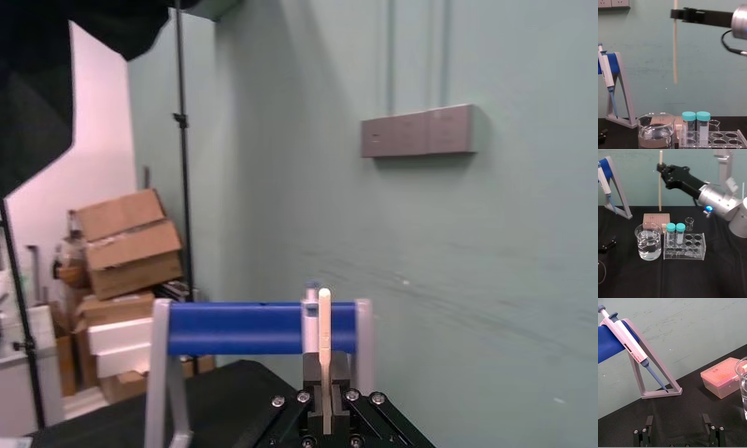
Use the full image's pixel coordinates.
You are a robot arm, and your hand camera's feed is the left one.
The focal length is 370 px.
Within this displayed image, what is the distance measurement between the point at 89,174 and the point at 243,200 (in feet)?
4.802

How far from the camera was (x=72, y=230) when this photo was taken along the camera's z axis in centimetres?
193.5

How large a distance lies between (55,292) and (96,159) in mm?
870

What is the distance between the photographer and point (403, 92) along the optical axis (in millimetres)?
808

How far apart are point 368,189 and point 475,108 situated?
0.313 metres

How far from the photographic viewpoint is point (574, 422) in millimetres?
616

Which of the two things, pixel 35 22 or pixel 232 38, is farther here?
pixel 232 38

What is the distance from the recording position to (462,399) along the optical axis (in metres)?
0.773

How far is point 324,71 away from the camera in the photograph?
3.241ft

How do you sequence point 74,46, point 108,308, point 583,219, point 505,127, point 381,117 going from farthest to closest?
point 74,46 → point 108,308 → point 381,117 → point 505,127 → point 583,219

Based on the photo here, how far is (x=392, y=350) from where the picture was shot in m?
0.903

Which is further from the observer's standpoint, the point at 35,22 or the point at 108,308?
the point at 108,308

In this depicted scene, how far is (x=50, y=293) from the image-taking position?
7.346 ft

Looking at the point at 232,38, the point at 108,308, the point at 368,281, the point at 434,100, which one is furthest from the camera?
the point at 108,308

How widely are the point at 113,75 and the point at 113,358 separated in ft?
5.735

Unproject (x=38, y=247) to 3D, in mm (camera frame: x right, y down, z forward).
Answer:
(-1586, 107, 2183)

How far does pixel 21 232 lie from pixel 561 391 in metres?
2.584

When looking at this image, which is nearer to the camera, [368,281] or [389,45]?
[389,45]

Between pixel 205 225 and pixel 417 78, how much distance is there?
3.831 feet

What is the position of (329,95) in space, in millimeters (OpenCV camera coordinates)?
(72, -361, 985)

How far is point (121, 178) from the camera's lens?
7.932 ft

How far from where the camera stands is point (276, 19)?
112.3cm

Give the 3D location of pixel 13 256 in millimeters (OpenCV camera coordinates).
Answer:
(-750, 71, 945)
